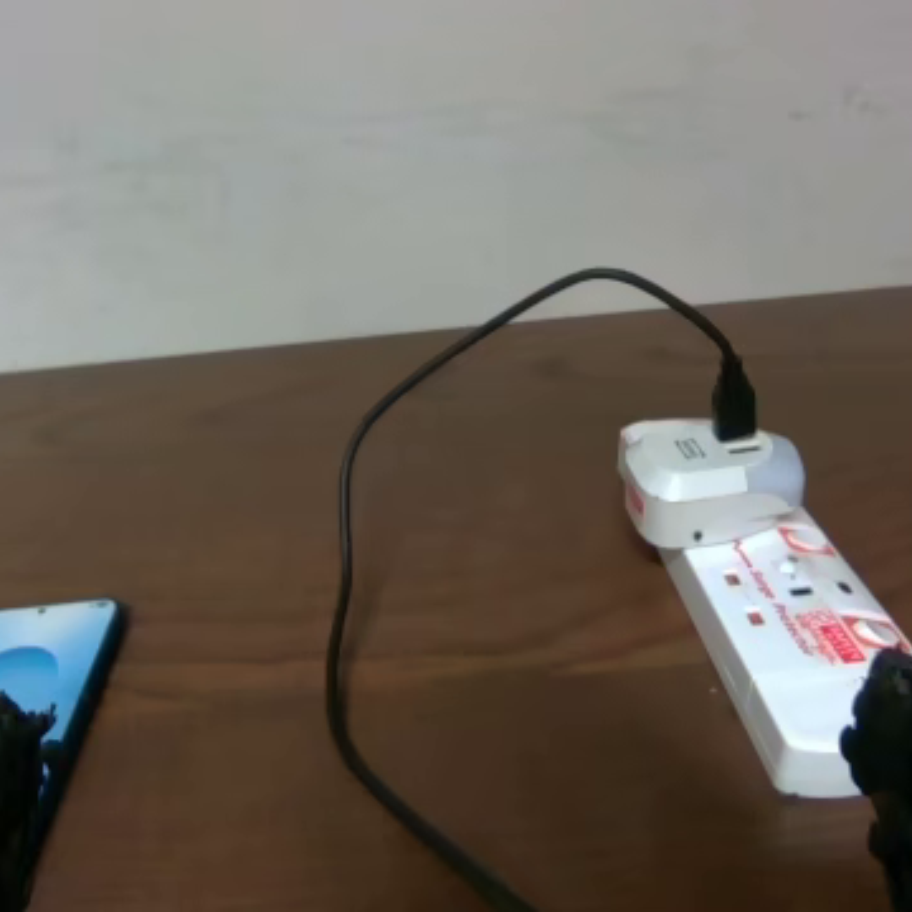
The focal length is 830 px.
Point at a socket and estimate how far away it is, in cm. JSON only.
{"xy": [779, 632], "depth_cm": 29.6}
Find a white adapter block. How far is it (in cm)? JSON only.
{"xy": [697, 477], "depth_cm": 32.9}
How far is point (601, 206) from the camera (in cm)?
57.2
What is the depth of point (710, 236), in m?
0.587
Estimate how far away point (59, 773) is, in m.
0.300
